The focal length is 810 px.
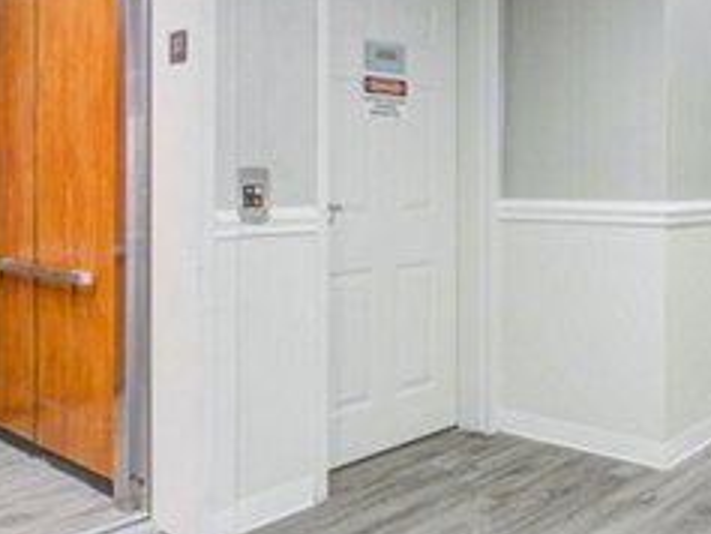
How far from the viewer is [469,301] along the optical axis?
418cm

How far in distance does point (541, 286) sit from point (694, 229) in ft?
2.61

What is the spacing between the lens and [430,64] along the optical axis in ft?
13.0

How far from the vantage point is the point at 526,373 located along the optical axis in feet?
13.3

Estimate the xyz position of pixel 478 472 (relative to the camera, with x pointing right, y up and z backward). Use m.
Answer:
(0.57, -0.90, -3.65)

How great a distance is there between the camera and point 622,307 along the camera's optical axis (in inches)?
143

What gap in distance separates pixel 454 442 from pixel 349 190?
4.49 feet

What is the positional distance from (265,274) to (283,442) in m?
0.66

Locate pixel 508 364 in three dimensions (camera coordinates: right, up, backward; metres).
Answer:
(0.80, -0.49, -4.13)

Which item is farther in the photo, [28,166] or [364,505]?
[28,166]

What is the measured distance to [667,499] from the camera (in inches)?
128

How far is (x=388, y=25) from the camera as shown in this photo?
3.76m

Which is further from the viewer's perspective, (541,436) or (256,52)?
(541,436)

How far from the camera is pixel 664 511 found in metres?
3.14

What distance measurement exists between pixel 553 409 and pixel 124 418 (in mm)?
1943

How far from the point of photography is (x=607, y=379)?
3.73 m

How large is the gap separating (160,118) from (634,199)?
206cm

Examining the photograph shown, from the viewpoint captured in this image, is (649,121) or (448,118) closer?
(649,121)

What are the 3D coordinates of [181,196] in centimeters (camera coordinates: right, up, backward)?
(-61, 27, -304)

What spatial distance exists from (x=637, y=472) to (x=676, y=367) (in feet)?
1.64

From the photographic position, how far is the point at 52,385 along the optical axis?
157 inches
